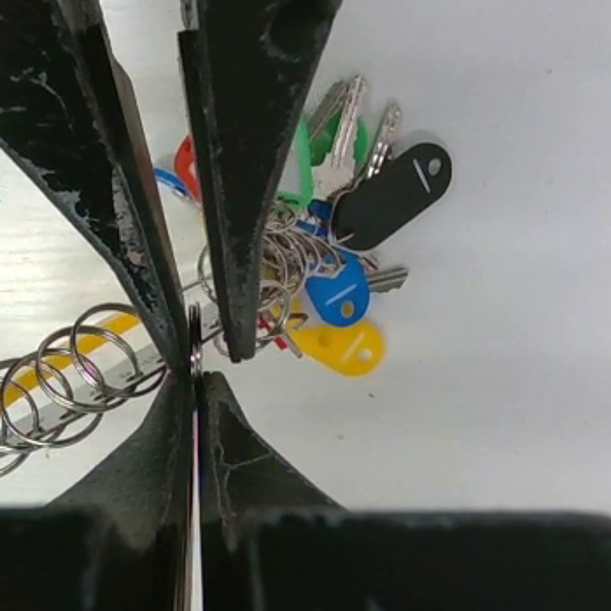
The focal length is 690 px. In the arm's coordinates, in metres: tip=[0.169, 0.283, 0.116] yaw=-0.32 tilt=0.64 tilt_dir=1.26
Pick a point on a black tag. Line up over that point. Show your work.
Black tag: pixel (414, 179)
Where the gripper would land: (200, 284)
Error right in the image ≈ 0.074 m
Error up in the image ≈ 0.038 m
Image right, in the arm's axes = (cos(yaw), sin(yaw)) = (cos(-0.32), sin(-0.32)) = (0.949, -0.315)
Image up, in the arm's axes = (-sin(yaw), cos(yaw)) = (0.315, 0.949)
Move = error right * image right + error up * image up = 0.074 * (0.949, -0.315) + 0.038 * (0.315, 0.949) = (0.082, 0.013) m
New position = tip + move = (0.169, 0.283) + (0.082, 0.013) = (0.251, 0.296) m
Distance to move = sqrt(0.082^2 + 0.013^2) = 0.083 m
Lined up before moving (within 0.02 m)? 0.083 >= 0.02, so no
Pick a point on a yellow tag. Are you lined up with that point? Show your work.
Yellow tag: pixel (352, 351)
Where the gripper would land: (200, 284)
Error right in the image ≈ 0.057 m
Error up in the image ≈ -0.026 m
Image right, in the arm's axes = (cos(yaw), sin(yaw)) = (cos(-0.32), sin(-0.32)) = (0.949, -0.315)
Image up, in the arm's axes = (-sin(yaw), cos(yaw)) = (0.315, 0.949)
Move = error right * image right + error up * image up = 0.057 * (0.949, -0.315) + (-0.026) * (0.315, 0.949) = (0.046, -0.043) m
New position = tip + move = (0.169, 0.283) + (0.046, -0.043) = (0.215, 0.240) m
Distance to move = sqrt(0.046^2 + (-0.043)^2) = 0.063 m
Lined up (within 0.02 m)? 0.063 >= 0.02, so no
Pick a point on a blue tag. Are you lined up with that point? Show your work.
Blue tag: pixel (340, 298)
Where the gripper would land: (200, 284)
Error right in the image ≈ 0.050 m
Error up in the image ≈ -0.005 m
Image right, in the arm's axes = (cos(yaw), sin(yaw)) = (cos(-0.32), sin(-0.32)) = (0.949, -0.315)
Image up, in the arm's axes = (-sin(yaw), cos(yaw)) = (0.315, 0.949)
Move = error right * image right + error up * image up = 0.050 * (0.949, -0.315) + (-0.005) * (0.315, 0.949) = (0.046, -0.020) m
New position = tip + move = (0.169, 0.283) + (0.046, -0.020) = (0.215, 0.263) m
Distance to move = sqrt(0.046^2 + (-0.020)^2) = 0.050 m
Lined up (within 0.02 m)? 0.050 >= 0.02, so no
